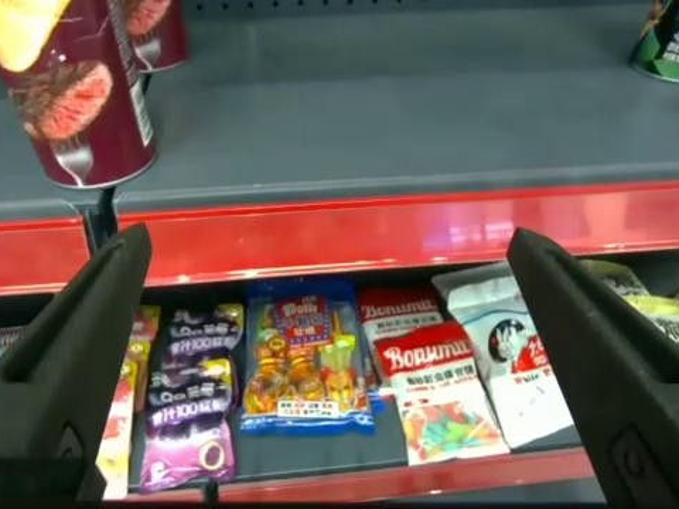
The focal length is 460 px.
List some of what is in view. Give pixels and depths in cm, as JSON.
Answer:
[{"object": "snack bags", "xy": [299, 369], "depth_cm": 60.2}]

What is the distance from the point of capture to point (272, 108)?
0.326 m

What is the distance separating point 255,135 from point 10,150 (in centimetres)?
15.3

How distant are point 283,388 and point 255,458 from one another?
3.52 inches

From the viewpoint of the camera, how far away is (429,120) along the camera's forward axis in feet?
1.047

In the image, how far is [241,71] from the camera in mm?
369

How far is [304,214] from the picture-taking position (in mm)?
249

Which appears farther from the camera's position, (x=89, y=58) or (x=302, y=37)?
(x=302, y=37)

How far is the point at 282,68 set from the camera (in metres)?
0.376

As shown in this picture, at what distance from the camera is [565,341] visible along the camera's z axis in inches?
4.10

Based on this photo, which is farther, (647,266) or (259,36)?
(647,266)

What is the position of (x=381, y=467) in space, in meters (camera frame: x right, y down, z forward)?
(0.049, 0.257, 0.558)

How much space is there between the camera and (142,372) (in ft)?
1.946

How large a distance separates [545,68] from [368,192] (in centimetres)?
23.2

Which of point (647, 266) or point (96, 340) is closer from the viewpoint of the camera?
point (96, 340)

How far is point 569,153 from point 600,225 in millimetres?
47

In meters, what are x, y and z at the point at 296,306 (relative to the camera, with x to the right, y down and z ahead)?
(-0.064, 0.076, 0.667)

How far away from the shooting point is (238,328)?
0.655 meters
